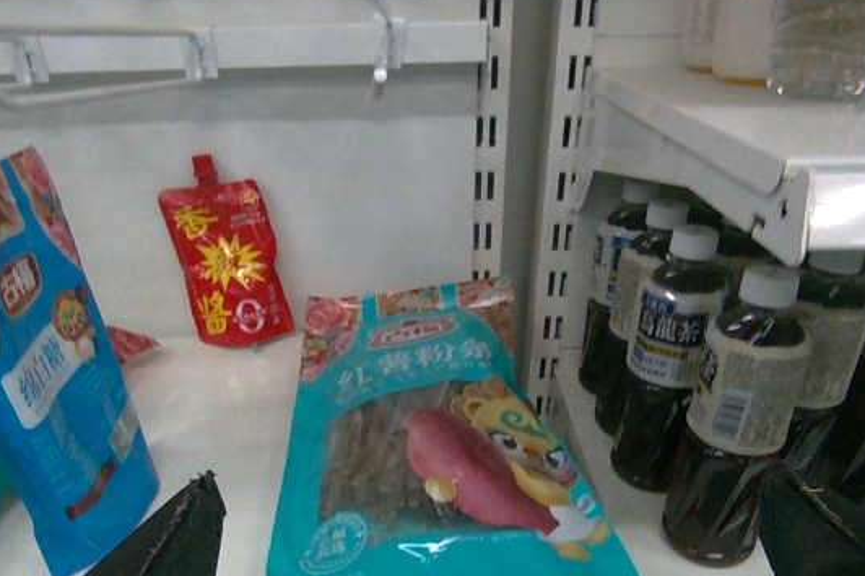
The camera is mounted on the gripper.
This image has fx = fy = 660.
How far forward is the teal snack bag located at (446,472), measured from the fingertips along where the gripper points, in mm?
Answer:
Around 230 millimeters.
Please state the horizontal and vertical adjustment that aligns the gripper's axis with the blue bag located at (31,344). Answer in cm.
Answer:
Left: 21.9 centimeters, down: 10.0 centimeters.
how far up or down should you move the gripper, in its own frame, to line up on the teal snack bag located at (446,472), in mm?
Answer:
Down: 190 millimeters.
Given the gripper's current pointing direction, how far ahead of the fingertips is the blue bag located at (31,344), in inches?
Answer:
Around 9.1 inches.
